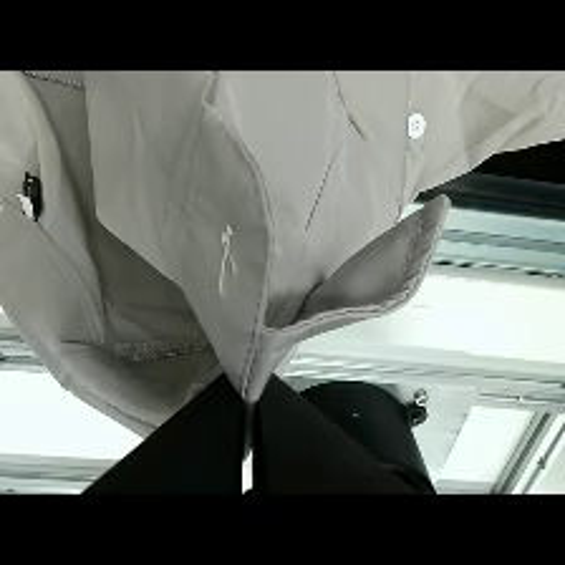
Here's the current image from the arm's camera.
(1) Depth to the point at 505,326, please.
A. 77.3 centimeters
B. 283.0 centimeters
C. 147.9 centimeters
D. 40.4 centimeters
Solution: D
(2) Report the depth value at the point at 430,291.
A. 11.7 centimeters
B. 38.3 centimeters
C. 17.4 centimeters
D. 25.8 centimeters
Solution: B
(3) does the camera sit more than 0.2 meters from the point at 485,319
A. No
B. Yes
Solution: B
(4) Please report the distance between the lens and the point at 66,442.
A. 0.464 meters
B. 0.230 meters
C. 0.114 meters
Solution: A
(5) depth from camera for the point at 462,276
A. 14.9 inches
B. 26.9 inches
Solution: A
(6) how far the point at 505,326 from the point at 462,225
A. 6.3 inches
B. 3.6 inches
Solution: B
